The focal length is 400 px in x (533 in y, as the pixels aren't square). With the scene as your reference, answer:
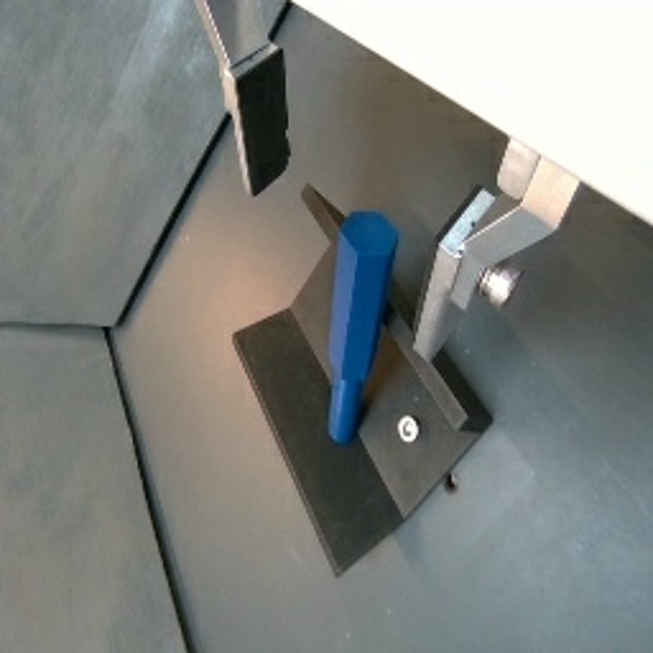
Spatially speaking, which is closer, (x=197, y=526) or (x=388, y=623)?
(x=388, y=623)

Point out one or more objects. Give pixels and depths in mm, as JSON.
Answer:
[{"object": "dark fixture", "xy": [386, 473], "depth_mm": 208}]

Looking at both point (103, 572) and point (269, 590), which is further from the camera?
point (103, 572)

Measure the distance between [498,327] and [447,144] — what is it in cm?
8.3

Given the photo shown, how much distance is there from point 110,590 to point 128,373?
142 millimetres

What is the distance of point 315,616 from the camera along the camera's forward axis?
229 millimetres

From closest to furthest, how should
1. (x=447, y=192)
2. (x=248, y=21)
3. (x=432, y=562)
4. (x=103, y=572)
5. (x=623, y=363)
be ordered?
(x=248, y=21) → (x=623, y=363) → (x=432, y=562) → (x=447, y=192) → (x=103, y=572)

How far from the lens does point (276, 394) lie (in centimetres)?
22.6

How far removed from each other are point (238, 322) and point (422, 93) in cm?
17.0

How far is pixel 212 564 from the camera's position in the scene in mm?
279

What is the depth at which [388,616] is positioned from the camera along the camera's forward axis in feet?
0.671

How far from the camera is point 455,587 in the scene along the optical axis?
0.619 feet

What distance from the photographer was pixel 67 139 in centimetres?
33.7

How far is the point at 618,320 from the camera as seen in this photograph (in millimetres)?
166

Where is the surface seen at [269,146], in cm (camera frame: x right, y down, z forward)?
(-2.0, -5.3, 15.8)

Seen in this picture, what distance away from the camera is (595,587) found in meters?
0.159

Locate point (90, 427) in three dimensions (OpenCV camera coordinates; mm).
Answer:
(-200, 67, 346)

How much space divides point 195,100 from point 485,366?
272 millimetres
